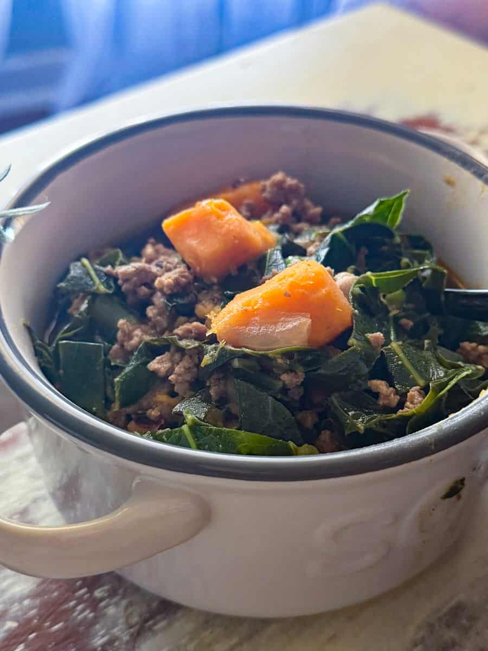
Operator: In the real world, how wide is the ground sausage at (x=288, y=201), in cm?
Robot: 1.5 cm
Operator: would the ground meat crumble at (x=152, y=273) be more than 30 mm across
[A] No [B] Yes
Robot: [A] No
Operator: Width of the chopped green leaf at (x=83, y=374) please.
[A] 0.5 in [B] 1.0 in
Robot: [A] 0.5 in
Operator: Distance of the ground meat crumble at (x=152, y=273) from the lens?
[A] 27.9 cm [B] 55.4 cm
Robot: [A] 27.9 cm
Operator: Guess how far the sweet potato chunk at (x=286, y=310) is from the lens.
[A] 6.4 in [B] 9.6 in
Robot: [B] 9.6 in
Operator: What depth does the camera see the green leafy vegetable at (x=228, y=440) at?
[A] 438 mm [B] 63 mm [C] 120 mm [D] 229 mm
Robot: [D] 229 mm
